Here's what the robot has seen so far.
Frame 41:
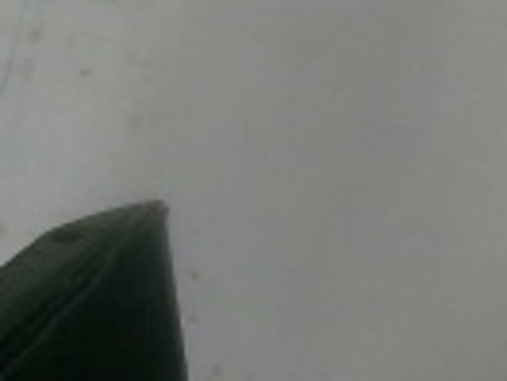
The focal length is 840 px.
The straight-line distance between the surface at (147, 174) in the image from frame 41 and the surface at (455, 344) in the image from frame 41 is 9.1 centimetres.
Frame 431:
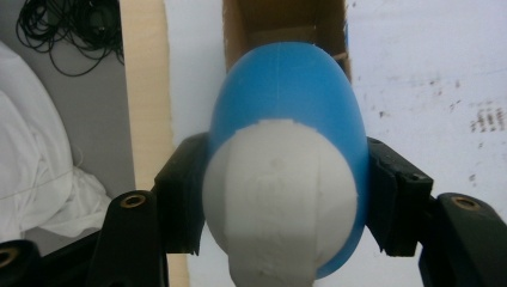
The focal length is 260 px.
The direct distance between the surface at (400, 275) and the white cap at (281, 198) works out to 39.8 centimetres.
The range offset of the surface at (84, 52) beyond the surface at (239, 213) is 109.1 centimetres.
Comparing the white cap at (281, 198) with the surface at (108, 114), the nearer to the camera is the white cap at (281, 198).
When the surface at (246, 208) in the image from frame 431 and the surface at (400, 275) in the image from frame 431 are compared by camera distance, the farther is the surface at (400, 275) in the image from frame 431.
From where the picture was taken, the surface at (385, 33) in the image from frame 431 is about 35.4 centimetres away.
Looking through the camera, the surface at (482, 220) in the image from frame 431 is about 6.2 centimetres away.
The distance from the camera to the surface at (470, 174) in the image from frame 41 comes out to 20.5 centimetres.
